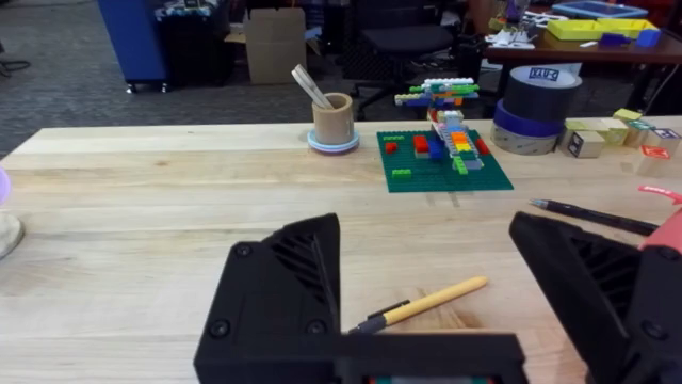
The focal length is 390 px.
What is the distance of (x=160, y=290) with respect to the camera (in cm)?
37.5

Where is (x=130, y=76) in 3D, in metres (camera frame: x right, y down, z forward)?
(-1.618, -0.933, 3.027)

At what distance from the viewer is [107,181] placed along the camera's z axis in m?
0.527

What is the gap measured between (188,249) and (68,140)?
14.54 inches

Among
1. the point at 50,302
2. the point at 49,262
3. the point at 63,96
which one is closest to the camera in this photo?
the point at 50,302

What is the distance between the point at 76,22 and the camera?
4.933 m

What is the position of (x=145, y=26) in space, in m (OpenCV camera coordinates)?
(-1.372, -1.210, 2.765)

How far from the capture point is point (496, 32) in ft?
4.666

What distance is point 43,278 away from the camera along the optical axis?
0.389 metres

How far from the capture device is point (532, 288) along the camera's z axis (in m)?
0.369

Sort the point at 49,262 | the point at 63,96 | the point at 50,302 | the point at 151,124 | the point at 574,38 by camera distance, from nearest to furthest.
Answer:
1. the point at 50,302
2. the point at 49,262
3. the point at 574,38
4. the point at 151,124
5. the point at 63,96

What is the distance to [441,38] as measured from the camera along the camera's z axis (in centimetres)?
217.6

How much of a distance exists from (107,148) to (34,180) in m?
0.105

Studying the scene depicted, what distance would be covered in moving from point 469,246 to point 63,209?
1.592 feet

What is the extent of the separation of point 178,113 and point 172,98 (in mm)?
302

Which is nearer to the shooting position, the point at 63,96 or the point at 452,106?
the point at 452,106

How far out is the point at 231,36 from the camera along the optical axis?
3228 millimetres

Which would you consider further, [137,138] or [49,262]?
[137,138]

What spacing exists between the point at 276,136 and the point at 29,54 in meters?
4.665

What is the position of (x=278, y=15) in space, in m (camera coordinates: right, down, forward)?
(-0.444, -1.351, 2.908)

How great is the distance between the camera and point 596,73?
3.164 meters

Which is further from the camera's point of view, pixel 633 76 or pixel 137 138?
pixel 633 76

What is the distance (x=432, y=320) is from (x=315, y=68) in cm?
335.3
